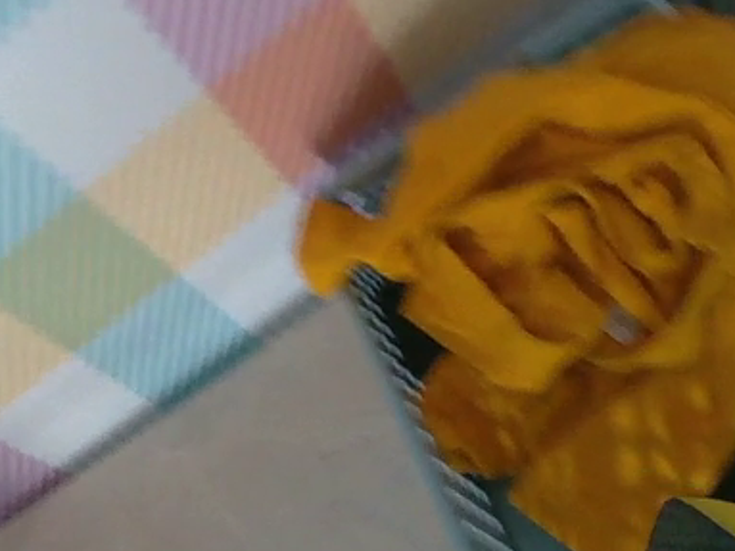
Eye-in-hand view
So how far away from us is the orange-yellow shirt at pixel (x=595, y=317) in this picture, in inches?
12.1 in.
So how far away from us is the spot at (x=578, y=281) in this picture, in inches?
12.7 in.
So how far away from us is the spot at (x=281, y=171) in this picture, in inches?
17.5 in.
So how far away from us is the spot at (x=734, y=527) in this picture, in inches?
3.3 in.
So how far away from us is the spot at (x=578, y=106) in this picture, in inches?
12.7 in.
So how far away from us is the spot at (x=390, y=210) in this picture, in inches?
14.4 in.
